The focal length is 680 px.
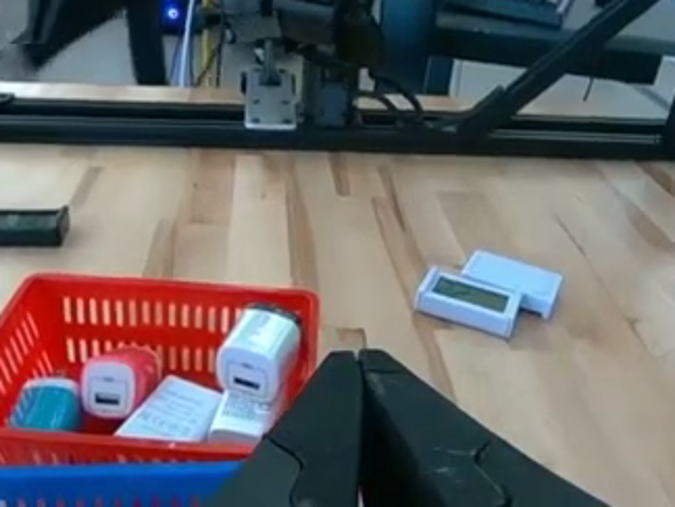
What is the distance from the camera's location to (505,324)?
1.382 ft

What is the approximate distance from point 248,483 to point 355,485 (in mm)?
10

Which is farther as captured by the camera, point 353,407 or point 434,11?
point 434,11

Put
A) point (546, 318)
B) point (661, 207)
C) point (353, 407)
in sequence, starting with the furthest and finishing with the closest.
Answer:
point (661, 207) → point (546, 318) → point (353, 407)

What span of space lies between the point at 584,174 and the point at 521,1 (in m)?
0.34

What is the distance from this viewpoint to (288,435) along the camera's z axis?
7.4 cm

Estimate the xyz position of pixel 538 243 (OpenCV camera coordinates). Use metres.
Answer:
(0.155, -0.008, 0.534)

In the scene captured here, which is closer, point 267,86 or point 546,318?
point 546,318

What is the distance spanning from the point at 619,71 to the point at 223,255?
24.71 inches

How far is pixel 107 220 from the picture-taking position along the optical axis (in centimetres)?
50.9

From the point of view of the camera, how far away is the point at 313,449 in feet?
0.23

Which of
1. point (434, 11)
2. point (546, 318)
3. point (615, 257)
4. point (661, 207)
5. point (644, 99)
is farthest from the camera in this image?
point (434, 11)

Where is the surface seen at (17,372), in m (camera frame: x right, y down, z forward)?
(-0.154, 0.057, 0.314)

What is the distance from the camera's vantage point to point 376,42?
625 mm

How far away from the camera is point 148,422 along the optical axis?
300 mm

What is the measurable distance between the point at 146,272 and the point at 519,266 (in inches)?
10.05

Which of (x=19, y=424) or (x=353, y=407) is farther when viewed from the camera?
(x=19, y=424)

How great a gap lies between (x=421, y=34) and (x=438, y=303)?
0.61 m

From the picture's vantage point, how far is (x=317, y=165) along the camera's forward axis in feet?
2.04

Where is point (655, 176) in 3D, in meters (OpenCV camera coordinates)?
(0.301, -0.073, 0.661)

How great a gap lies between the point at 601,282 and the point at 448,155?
22.7cm

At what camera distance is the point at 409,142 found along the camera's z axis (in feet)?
2.17

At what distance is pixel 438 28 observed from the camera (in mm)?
932
